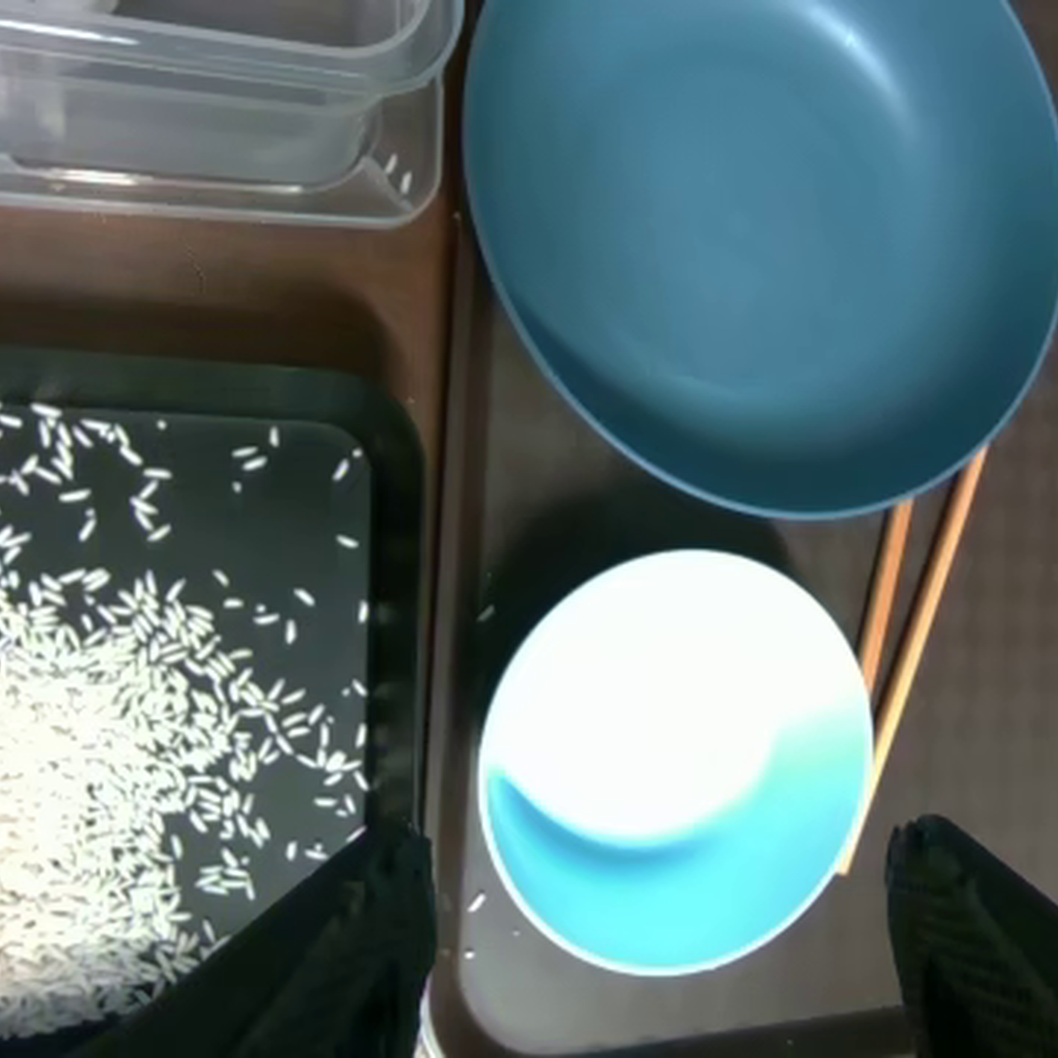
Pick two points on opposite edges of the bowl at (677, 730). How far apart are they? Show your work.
True size ≈ 12.1 cm
Opposite edges: (621, 972), (725, 555)
Size in the image = √((725 - 621)² + (972 - 555)²) = 430 px
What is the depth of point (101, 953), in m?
0.257
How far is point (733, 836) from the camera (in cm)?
31.4
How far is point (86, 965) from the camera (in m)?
0.256
